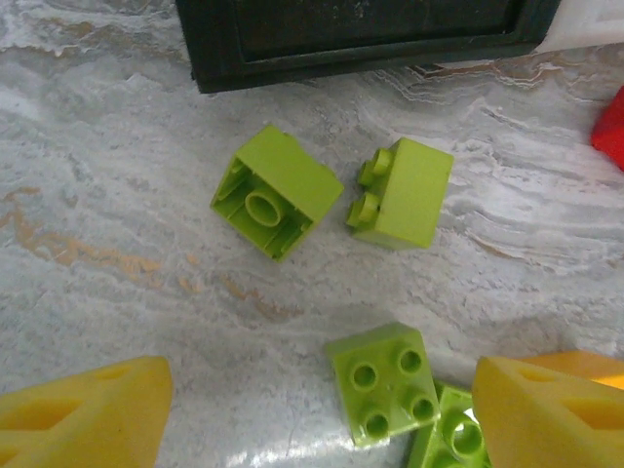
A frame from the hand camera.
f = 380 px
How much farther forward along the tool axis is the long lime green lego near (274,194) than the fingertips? 43 millimetres in the pointing direction.
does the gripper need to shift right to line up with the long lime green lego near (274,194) No.
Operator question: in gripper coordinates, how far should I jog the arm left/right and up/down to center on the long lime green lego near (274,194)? Move 15 millimetres to the left and 32 millimetres up.
